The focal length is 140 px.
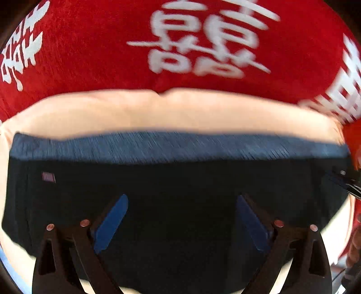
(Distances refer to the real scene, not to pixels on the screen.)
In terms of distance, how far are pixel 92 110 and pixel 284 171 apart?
29.6cm

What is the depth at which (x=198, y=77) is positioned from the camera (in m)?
0.176

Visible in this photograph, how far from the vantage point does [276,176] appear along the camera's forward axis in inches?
5.99

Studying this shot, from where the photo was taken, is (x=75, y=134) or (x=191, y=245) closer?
(x=191, y=245)

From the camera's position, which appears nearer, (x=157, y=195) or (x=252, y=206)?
(x=252, y=206)

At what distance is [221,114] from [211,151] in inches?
2.49

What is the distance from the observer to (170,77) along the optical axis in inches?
7.05

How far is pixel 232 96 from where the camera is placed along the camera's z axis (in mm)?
195

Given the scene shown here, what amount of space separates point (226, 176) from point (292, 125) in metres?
0.180

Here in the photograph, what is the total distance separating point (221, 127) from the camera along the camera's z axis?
184mm

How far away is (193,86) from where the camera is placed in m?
0.190

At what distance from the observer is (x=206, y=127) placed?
0.183 m

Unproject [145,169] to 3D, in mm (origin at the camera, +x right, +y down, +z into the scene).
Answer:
(-40, 18, 152)

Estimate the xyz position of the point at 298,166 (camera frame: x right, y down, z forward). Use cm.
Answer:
(18.1, 2.1, 16.0)

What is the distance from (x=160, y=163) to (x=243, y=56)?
0.573 feet

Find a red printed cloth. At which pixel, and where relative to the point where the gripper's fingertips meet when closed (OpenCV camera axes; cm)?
(89,56), offset (-13.0, -17.1, -0.2)

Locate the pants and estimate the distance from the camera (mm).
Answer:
[176, 185], 146 mm

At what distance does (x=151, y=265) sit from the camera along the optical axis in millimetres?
110
